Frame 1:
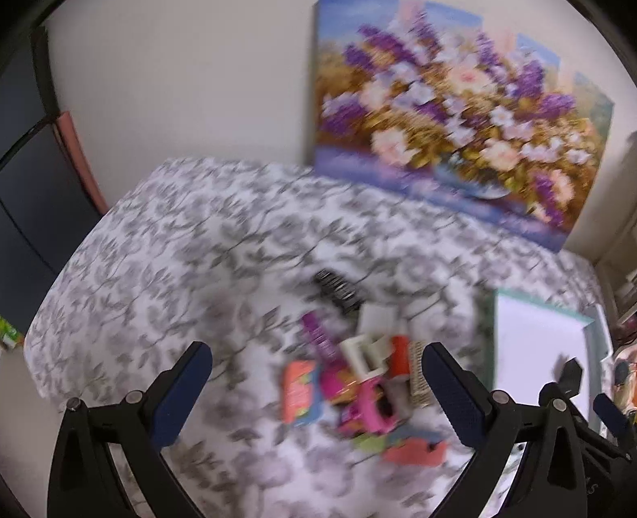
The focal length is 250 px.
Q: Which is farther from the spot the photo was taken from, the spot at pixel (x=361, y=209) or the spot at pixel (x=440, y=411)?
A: The spot at pixel (x=361, y=209).
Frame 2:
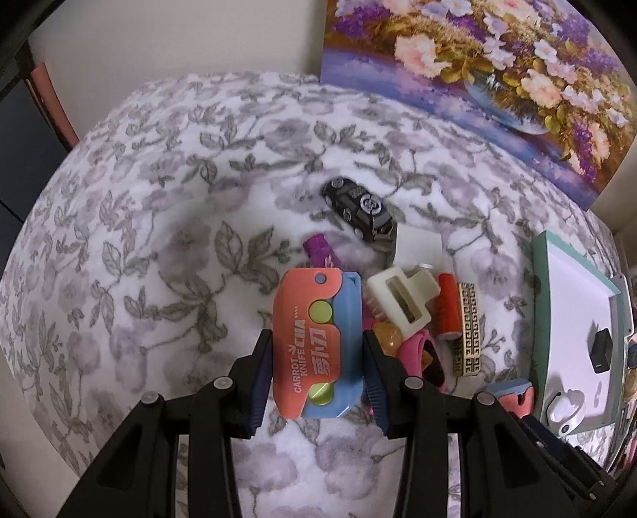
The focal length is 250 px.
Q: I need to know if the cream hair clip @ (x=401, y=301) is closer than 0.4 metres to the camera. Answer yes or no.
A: Yes.
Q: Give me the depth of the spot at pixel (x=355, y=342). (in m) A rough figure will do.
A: 0.10 metres.
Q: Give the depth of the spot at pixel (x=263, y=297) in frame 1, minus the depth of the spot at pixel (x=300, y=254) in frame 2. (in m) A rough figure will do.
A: 0.11 metres.
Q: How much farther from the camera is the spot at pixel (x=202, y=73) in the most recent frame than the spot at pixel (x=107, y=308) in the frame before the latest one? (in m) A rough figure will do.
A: 0.09 metres.
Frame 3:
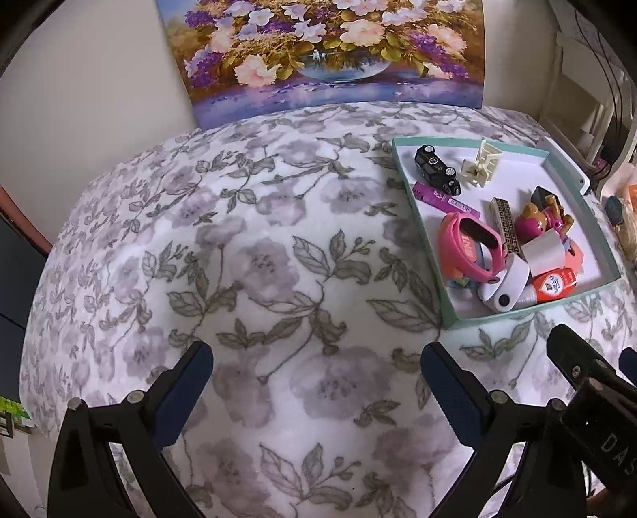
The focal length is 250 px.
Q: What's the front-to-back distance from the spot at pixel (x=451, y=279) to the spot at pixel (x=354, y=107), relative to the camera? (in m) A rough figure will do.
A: 0.20 metres.
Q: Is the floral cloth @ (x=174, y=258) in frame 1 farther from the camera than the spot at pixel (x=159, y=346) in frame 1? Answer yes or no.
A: Yes.
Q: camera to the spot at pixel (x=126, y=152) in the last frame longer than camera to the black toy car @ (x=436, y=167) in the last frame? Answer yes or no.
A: Yes.
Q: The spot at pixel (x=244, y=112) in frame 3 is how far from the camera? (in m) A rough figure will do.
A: 0.42 metres.
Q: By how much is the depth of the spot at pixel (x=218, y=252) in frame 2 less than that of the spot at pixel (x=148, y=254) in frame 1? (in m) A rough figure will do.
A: 0.17 metres.
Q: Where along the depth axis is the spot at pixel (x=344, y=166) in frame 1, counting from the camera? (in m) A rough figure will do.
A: 0.47 metres.
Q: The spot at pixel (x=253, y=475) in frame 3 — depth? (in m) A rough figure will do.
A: 0.14 metres.
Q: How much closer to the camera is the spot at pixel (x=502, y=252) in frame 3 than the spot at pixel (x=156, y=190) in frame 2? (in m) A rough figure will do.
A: 0.07 metres.
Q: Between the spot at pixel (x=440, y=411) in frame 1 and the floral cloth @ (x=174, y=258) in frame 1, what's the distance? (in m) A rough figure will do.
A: 0.45 metres.
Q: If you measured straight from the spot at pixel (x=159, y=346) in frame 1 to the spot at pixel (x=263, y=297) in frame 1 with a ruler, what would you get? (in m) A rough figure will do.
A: 0.17 metres.
